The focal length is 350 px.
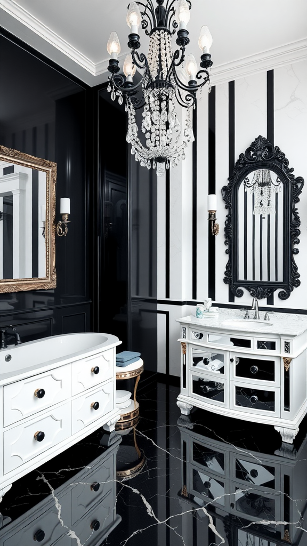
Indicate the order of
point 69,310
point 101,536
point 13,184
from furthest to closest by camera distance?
point 69,310 > point 13,184 > point 101,536

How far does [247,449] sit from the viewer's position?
8.05 ft

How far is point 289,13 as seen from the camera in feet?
8.71

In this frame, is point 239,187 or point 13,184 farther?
point 239,187

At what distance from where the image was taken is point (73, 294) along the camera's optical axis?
3.40 metres

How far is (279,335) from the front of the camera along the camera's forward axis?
2566 millimetres

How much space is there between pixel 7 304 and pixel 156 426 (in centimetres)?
154

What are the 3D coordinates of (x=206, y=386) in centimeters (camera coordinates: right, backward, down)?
(44, -289, 95)

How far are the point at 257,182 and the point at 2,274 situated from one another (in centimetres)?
238

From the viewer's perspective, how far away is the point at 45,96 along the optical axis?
3057mm

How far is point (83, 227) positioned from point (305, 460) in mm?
2740

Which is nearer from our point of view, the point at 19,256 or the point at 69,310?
the point at 19,256

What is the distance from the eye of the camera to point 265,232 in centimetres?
320

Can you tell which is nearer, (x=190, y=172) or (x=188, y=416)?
(x=188, y=416)

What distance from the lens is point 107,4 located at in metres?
2.55

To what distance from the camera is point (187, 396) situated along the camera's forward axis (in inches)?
118

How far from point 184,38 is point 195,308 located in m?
2.55

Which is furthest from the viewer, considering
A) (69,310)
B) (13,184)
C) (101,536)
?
(69,310)

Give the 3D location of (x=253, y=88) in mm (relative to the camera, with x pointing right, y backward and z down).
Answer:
(950, -3291, -1756)

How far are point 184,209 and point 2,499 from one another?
290cm

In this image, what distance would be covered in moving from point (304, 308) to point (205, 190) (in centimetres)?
152

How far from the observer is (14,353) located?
2457 mm

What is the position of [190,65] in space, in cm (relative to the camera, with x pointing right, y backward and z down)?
(20, -190, -114)
